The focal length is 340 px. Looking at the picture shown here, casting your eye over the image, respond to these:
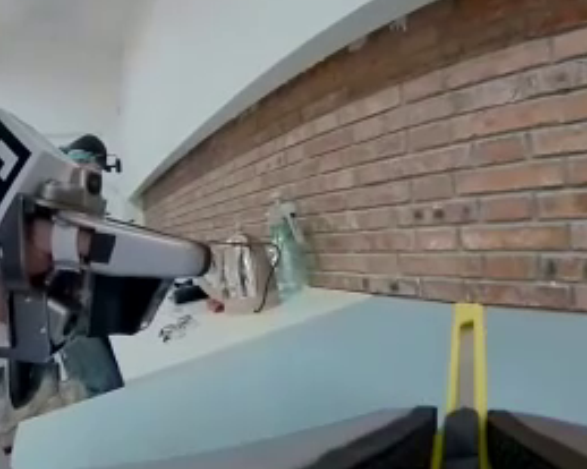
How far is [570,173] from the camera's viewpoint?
1.402 ft

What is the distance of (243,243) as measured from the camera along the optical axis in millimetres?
940

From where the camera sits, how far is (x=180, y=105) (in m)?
1.726

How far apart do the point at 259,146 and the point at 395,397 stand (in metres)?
1.119

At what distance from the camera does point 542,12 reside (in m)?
0.431

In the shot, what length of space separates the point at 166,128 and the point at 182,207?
54.6cm

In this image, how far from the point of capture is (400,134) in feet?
2.461

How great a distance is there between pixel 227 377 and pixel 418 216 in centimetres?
49.3

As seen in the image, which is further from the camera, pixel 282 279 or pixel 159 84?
pixel 159 84

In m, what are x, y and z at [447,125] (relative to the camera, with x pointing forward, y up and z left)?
(0.635, 0.229, -0.295)

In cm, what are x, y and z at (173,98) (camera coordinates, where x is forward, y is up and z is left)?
(182.9, 66.9, 63.8)

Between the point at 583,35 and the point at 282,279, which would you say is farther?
the point at 282,279

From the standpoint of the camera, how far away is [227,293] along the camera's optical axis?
94.3 centimetres

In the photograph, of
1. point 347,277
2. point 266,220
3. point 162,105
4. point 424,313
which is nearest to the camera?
point 424,313

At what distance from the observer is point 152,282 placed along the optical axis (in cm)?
28.8

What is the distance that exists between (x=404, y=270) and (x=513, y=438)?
739mm

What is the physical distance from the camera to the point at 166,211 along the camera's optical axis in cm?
278.7
